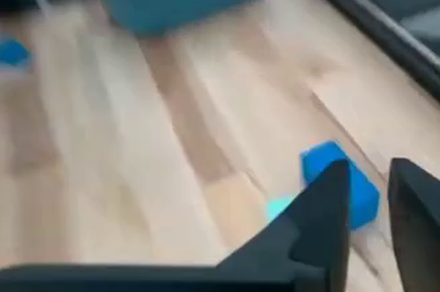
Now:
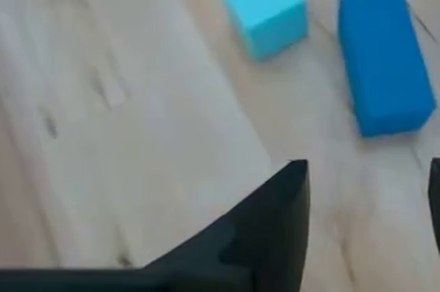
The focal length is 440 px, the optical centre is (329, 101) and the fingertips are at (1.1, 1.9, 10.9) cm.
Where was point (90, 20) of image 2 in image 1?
[145, 233]
